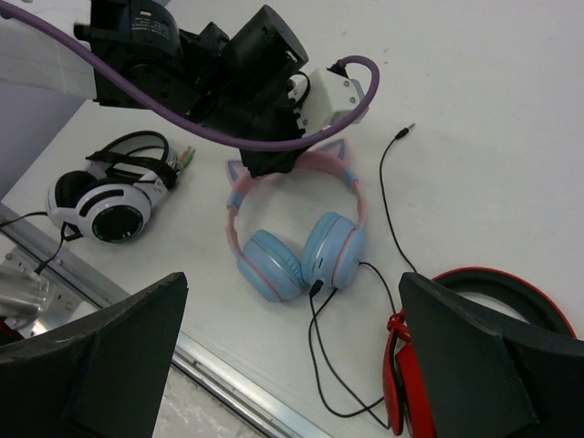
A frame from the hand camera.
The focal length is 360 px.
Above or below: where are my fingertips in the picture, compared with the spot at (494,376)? above
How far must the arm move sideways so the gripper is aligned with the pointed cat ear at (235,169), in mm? 82 left
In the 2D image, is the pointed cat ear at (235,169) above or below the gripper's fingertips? above
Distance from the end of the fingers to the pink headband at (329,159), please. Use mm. 356
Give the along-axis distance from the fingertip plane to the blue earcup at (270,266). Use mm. 136
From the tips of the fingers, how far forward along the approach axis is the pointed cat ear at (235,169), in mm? 317
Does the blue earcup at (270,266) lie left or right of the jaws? left
